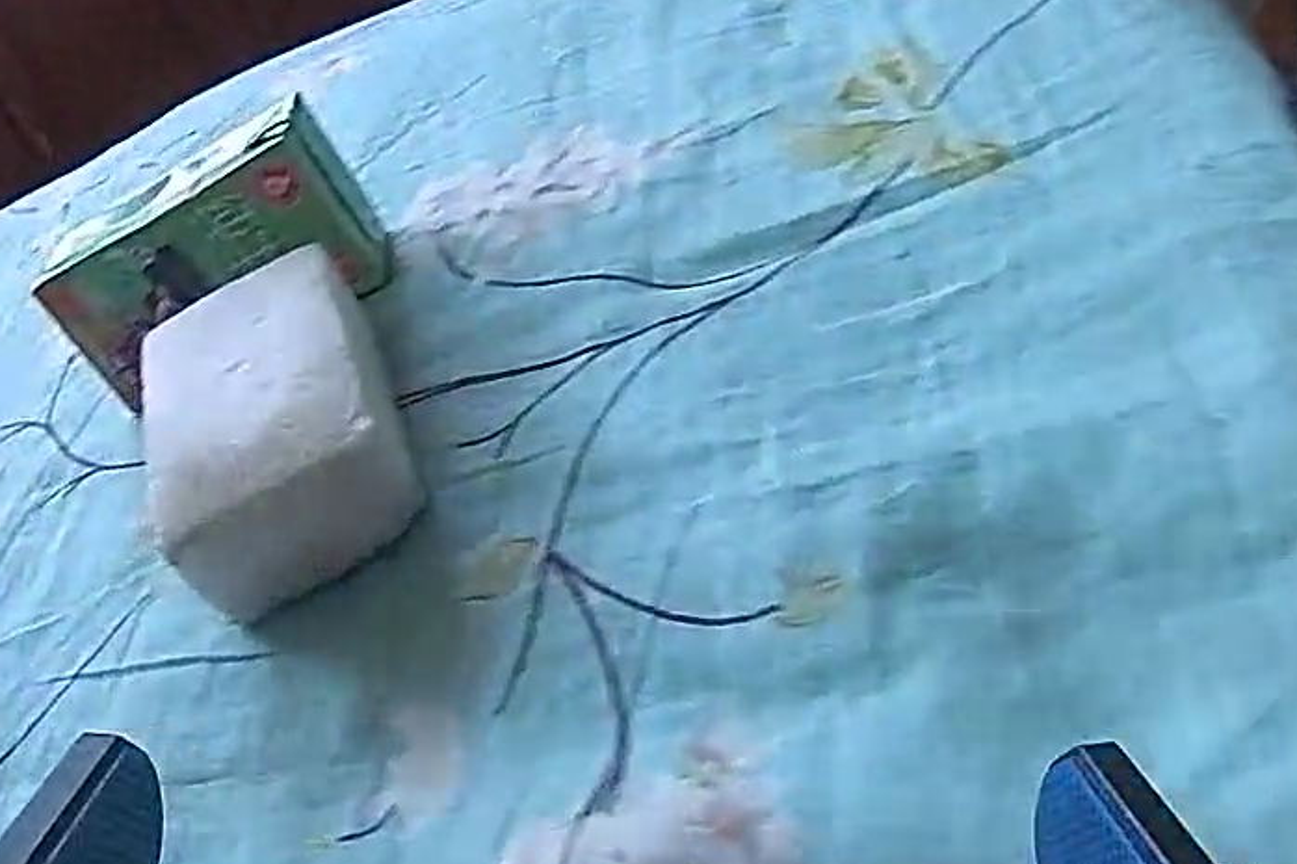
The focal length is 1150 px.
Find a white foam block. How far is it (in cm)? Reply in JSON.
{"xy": [281, 465], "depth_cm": 20.2}
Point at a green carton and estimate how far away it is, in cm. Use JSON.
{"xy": [270, 188], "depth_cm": 26.7}
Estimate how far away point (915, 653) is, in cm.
15.4
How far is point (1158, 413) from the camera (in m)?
0.161
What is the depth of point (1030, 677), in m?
0.143
